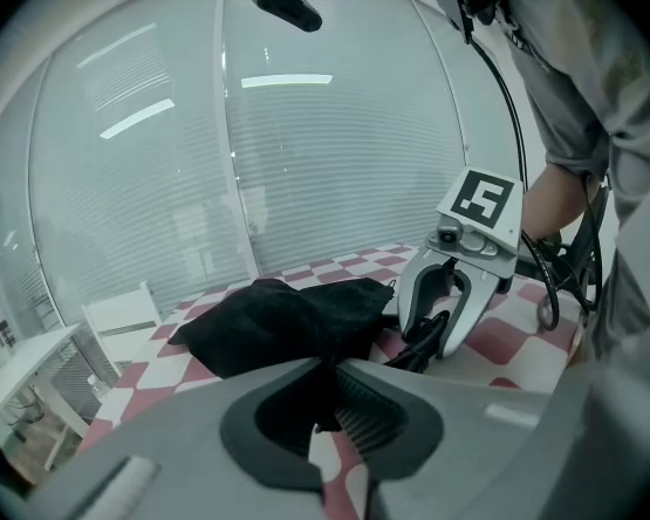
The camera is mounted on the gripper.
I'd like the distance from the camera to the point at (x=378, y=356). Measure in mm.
About 187 millimeters from the camera.
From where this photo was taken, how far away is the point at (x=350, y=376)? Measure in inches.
3.1 inches, roughly.
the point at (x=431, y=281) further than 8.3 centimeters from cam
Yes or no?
Yes
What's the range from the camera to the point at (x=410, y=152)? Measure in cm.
It's about 62.4 centimeters away.
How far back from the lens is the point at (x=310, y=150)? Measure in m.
I'd estimate 0.533 meters.
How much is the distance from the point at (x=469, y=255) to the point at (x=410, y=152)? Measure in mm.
Roughly 662 millimeters in a straight line.
